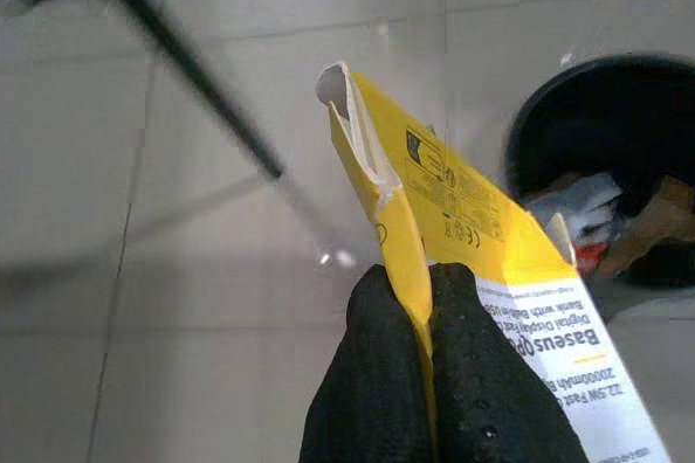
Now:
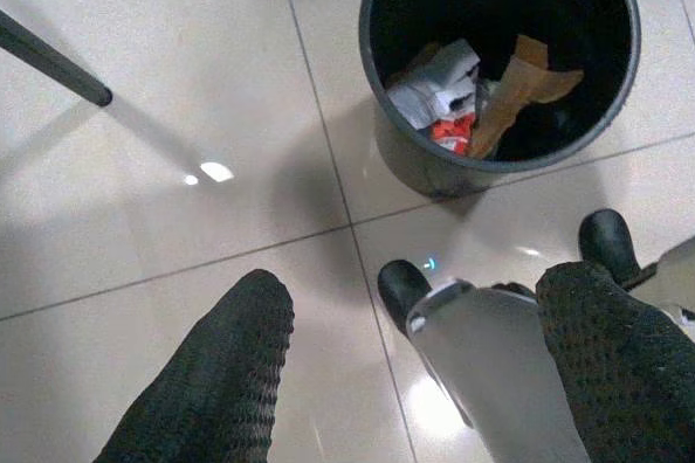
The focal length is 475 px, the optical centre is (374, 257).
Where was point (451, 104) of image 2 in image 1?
[582, 230]
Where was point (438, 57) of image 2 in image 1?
[575, 186]
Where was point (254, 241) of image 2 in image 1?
hidden
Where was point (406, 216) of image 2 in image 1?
hidden
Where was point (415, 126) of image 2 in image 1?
hidden
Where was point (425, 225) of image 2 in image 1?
hidden
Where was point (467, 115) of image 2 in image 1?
[597, 243]
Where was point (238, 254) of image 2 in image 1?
hidden
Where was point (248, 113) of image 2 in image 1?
hidden
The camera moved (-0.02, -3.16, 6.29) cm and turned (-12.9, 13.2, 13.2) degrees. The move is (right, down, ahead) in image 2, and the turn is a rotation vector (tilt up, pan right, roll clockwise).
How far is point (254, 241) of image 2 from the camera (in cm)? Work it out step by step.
Same point in image 1: hidden, so can't triangulate
Depth ≈ 64.5 cm
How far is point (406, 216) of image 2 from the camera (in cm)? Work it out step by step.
Same point in image 1: hidden, so can't triangulate
Depth ≈ 65.3 cm
